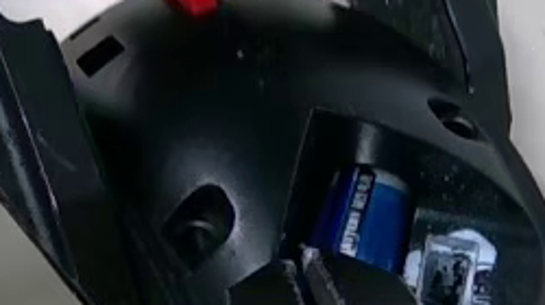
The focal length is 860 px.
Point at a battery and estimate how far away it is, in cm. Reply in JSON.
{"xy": [365, 214], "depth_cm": 10.7}
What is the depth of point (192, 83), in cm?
12.1
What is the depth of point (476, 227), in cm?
11.2
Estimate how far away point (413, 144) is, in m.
0.112
